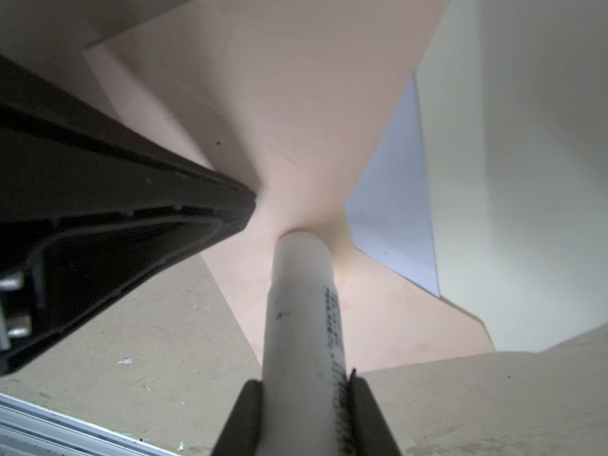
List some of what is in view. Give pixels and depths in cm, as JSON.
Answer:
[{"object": "white tube", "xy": [299, 311], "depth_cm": 9.8}]

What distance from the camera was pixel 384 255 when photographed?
0.129 metres

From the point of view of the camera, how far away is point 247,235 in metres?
0.131

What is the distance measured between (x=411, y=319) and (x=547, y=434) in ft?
0.389

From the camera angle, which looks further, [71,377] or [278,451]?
[71,377]

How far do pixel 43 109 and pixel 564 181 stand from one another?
146 mm

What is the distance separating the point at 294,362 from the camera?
0.285 feet

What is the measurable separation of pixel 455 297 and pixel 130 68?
0.143 m

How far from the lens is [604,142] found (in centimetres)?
10.0

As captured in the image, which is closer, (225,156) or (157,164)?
(157,164)

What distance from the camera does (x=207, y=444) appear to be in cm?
22.9

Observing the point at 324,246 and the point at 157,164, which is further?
the point at 324,246

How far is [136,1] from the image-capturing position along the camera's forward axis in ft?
0.300

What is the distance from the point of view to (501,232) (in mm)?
120

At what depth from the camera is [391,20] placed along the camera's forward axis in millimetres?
88

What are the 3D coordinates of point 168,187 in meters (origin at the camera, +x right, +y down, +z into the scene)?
(-0.035, -0.010, 0.086)

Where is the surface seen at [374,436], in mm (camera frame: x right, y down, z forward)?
(15, 42, 73)

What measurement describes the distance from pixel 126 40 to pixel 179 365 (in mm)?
151
